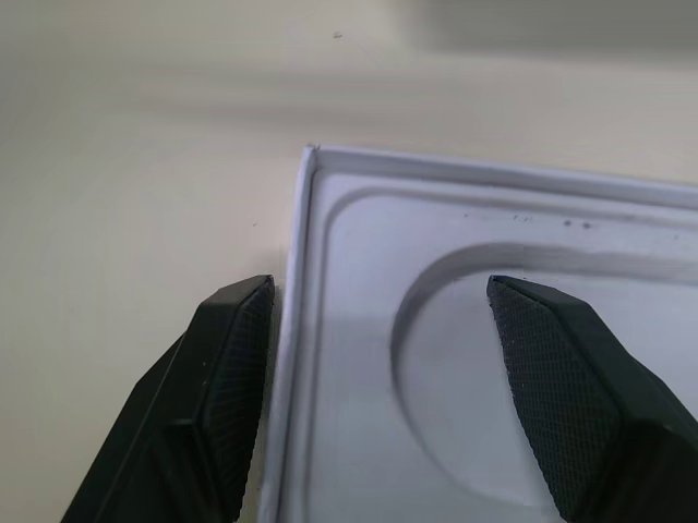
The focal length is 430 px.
<question>distance the surface at <307, 265> and the surface at <170, 400>
(Unit: inches) Return JSON.</question>
<answer>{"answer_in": 1.7}</answer>
<question>Which one is less deep in the scene, the surface at <170, 400> or the surface at <357, 387>? Return JSON.</question>
<answer>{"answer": "surface at <170, 400>"}</answer>
<question>Tell me the distance from the viewpoint to the surface at <555, 244>. (Unit: inches) Return JSON.</question>
<answer>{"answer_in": 4.2}</answer>
